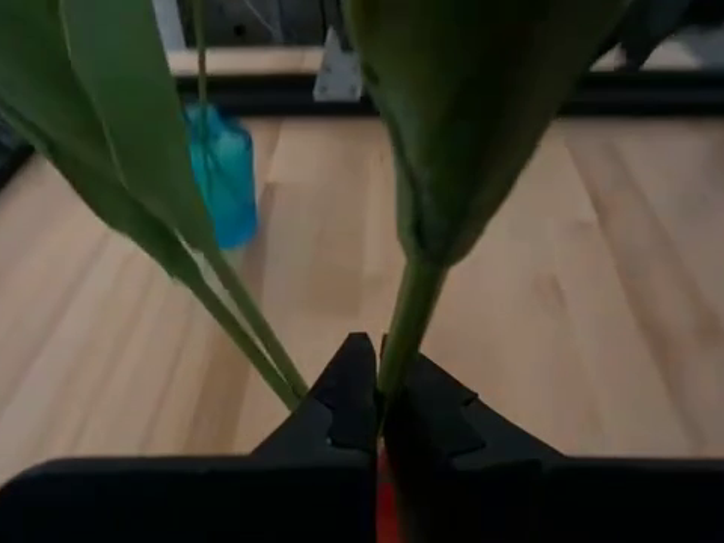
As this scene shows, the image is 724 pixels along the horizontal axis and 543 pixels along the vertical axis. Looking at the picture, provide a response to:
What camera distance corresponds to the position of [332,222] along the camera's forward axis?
39.6cm

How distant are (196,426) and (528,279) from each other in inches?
9.37

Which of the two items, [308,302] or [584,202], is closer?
[308,302]

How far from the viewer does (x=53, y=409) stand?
280mm

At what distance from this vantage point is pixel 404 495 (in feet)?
0.272

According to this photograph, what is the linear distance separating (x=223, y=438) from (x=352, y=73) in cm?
40.9

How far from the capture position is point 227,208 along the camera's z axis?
353 millimetres

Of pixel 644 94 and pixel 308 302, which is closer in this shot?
pixel 308 302

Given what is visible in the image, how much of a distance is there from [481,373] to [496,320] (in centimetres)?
4.3

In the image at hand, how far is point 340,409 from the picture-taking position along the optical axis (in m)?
0.070

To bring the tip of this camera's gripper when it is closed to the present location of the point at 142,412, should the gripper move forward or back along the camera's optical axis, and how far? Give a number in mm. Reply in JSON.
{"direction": "forward", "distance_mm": 169}

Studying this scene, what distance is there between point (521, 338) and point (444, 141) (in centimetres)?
27.5

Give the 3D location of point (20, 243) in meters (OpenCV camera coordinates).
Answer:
(-0.280, -0.023, 0.385)

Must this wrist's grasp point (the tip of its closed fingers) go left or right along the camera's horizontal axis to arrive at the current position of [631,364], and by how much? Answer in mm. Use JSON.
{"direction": "right", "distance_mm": 156}

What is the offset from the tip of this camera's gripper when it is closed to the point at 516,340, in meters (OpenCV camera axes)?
(0.092, 0.023, 0.202)

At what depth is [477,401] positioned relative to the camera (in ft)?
0.246

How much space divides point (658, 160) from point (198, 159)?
1.297 ft

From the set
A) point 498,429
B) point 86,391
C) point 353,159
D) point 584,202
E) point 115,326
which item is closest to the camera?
point 498,429

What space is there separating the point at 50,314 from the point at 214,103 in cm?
28.3

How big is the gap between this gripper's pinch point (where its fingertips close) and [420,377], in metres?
0.027

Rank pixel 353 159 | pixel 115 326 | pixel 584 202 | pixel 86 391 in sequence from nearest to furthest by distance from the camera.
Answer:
pixel 86 391 → pixel 115 326 → pixel 584 202 → pixel 353 159

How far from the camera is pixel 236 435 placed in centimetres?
26.9

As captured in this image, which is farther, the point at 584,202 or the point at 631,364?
the point at 584,202

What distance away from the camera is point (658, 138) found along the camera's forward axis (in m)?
0.473

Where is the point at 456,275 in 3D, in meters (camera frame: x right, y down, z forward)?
(0.067, 0.003, 0.352)

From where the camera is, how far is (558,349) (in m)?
0.306

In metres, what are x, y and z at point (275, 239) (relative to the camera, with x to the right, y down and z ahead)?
(-0.068, -0.025, 0.382)
